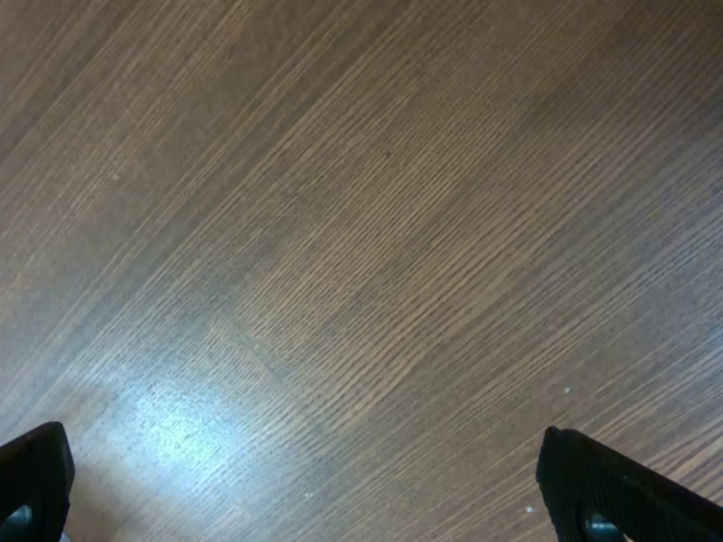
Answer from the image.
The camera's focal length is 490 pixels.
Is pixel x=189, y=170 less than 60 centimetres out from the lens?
yep
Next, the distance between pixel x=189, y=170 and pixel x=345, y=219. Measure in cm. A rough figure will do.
10 centimetres
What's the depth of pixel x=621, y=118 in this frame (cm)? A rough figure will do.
Roughly 24 centimetres from the viewpoint.
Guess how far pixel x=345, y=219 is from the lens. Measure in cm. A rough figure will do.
The depth is 27 centimetres.
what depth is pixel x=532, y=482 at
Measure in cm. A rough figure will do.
Its depth is about 26 centimetres.
